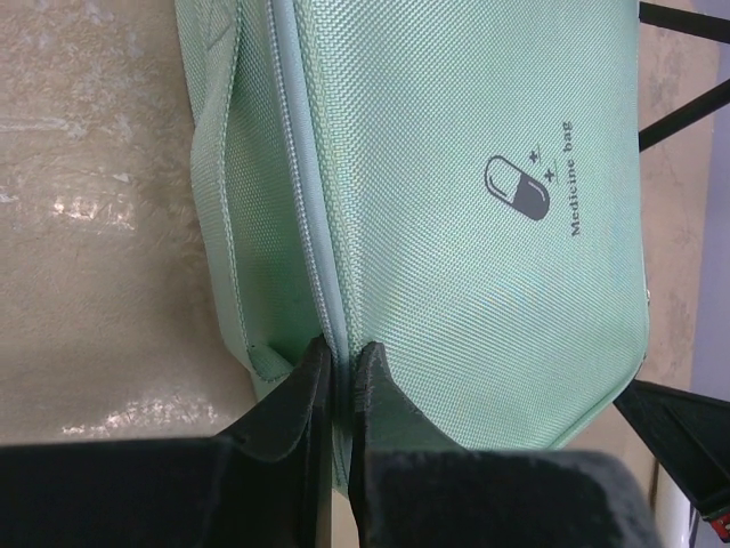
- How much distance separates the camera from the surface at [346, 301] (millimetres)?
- Roughly 121 millimetres.
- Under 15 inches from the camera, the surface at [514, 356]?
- Yes.
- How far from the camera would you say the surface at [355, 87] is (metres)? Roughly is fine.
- Roughly 0.12 metres.
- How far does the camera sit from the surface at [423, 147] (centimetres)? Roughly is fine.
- Roughly 14 centimetres.
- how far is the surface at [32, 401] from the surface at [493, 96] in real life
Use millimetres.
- Roughly 197 millimetres.
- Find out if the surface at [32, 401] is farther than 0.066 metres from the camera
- Yes.
